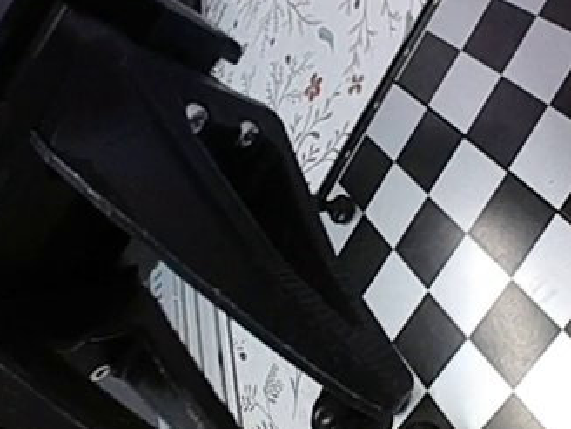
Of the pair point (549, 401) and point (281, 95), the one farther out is point (281, 95).
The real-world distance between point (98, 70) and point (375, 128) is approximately 0.232 m.
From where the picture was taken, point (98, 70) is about 0.094 m away.
